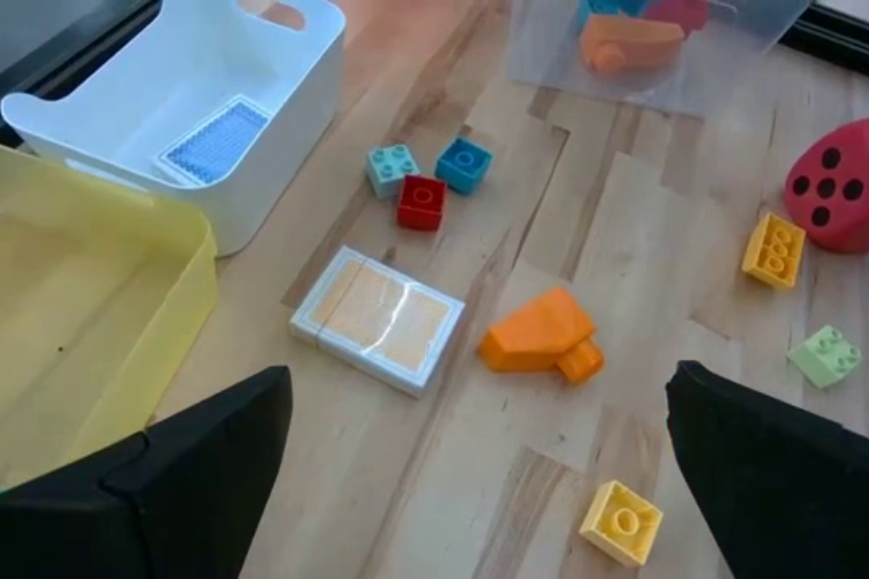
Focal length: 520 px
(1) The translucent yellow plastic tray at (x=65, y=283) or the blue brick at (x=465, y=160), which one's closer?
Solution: The translucent yellow plastic tray.
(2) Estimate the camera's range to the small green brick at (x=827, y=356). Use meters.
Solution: 0.359 meters.
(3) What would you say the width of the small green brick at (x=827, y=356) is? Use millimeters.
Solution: 37 millimeters.
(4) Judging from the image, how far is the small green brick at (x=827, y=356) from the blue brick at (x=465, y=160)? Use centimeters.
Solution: 29.3 centimeters.
